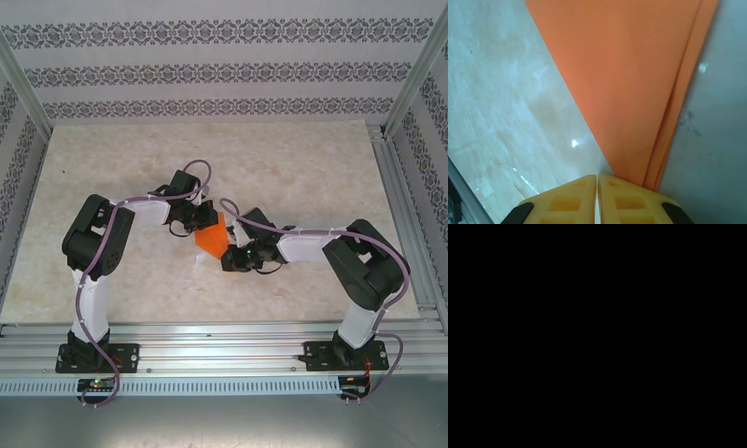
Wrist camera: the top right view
range to the paper at pixel (634, 70) from gripper tips = 5.9 cm
